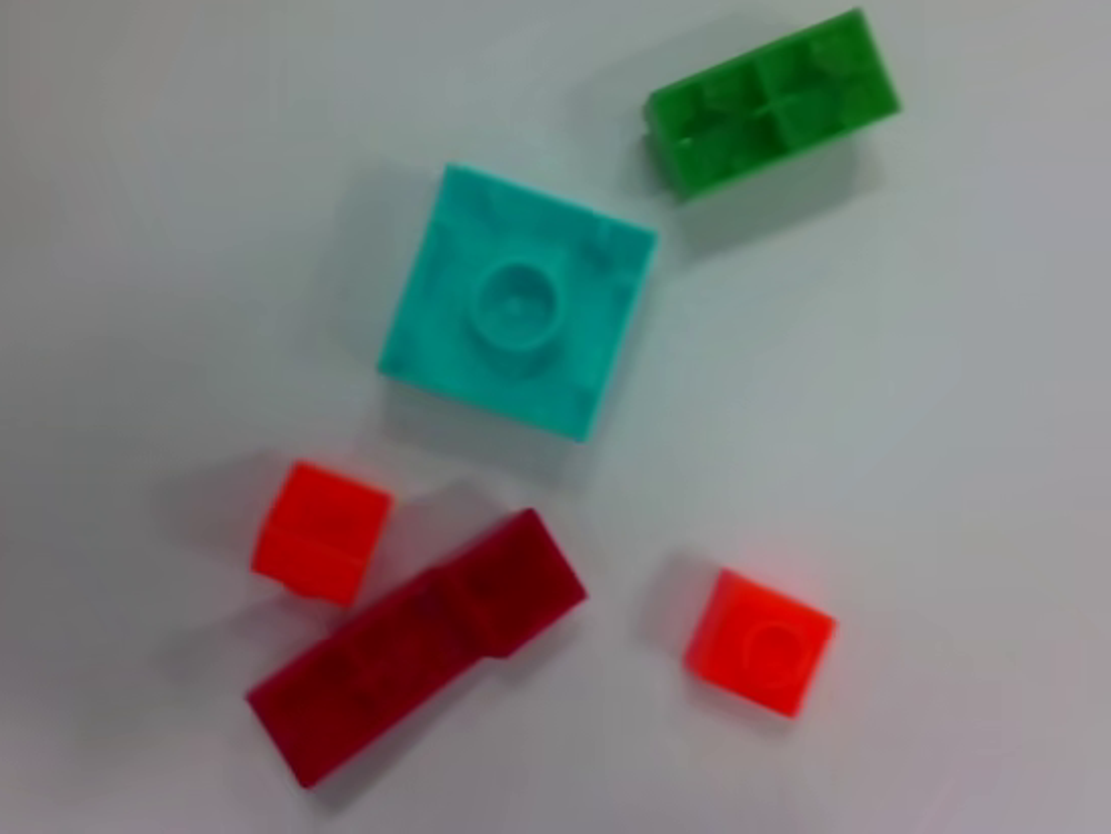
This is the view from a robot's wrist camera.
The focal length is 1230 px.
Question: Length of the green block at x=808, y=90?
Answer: ~3.3 centimetres.

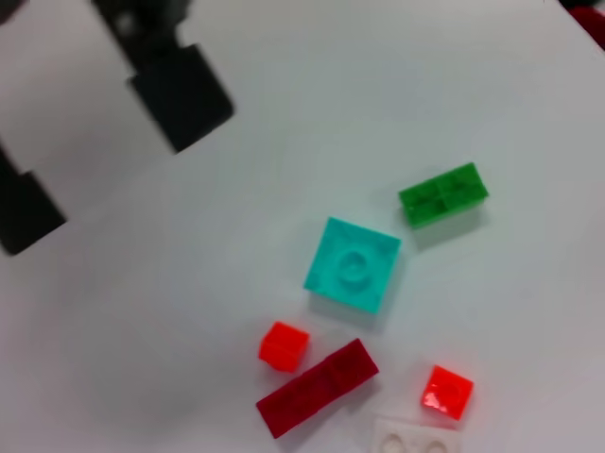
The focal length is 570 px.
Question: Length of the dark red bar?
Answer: ~4.8 centimetres.

